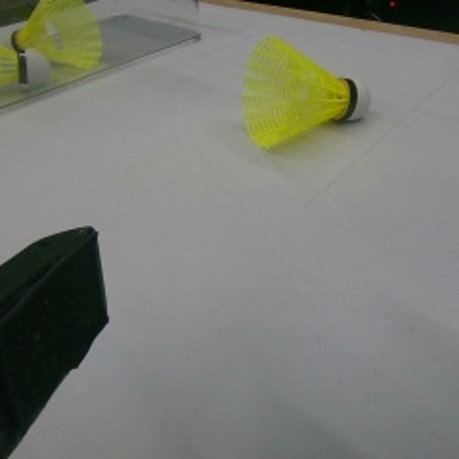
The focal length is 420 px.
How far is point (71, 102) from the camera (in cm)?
32.3
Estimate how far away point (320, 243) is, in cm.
19.6
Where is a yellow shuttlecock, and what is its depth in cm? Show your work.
Pixel: (58, 33)
Endpoints: (14, 34), (100, 34)
Size in pixels = 100 − 14 = 86 px
Physical size ≈ 6.5 cm
Distance = focal length × physical size ÷ size in pixels = 420 × 6.5 ÷ 86 = 31.7 cm
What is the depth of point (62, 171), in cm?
25.1
